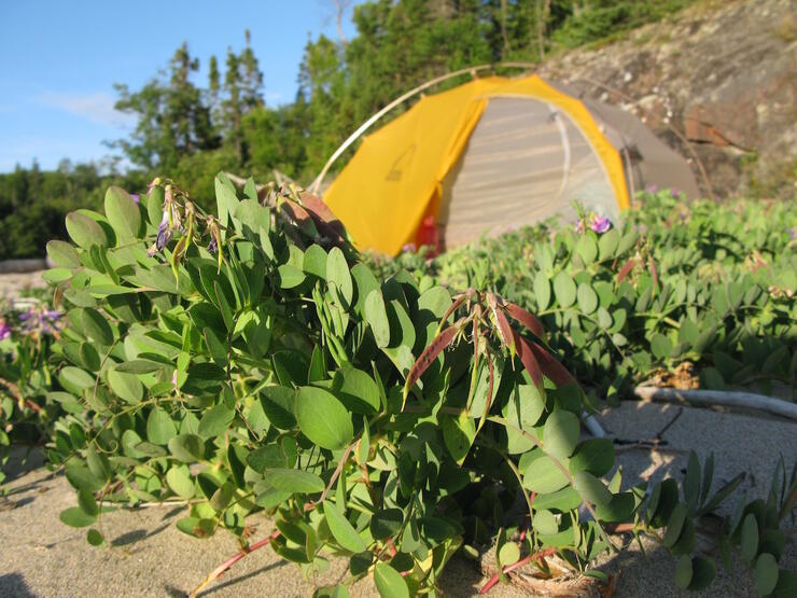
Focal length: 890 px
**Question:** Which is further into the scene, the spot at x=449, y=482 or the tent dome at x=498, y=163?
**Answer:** tent dome at x=498, y=163

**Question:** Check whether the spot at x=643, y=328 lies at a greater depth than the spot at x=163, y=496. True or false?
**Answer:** true

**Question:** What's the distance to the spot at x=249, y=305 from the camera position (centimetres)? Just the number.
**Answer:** 91.1

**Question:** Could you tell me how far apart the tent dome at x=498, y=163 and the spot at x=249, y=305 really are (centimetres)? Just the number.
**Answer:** 433.8

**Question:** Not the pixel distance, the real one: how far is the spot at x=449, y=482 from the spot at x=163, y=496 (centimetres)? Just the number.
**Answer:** 45.8

